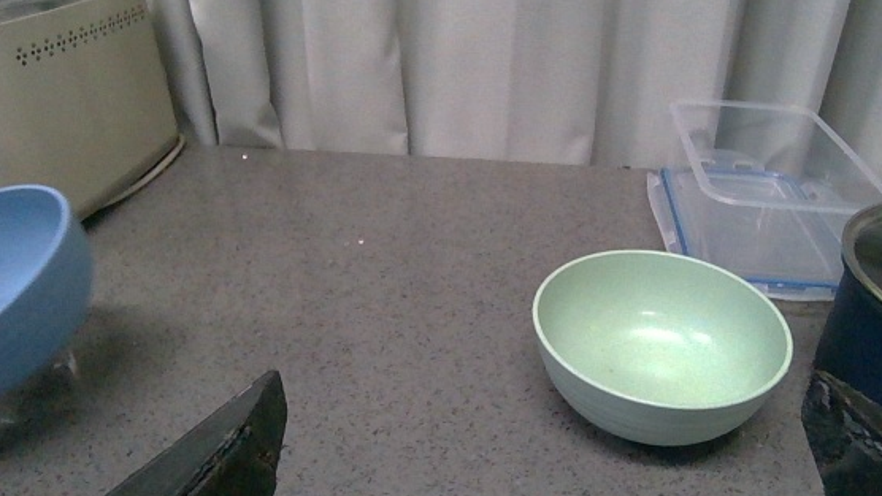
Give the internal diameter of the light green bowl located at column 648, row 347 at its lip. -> 132 millimeters
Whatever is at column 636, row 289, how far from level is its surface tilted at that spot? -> 67 deg
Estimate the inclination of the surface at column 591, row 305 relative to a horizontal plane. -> 66 deg
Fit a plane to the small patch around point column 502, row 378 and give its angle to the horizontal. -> 0 deg
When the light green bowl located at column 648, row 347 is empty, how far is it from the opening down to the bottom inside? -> 54 millimeters
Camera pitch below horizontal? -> 31 deg
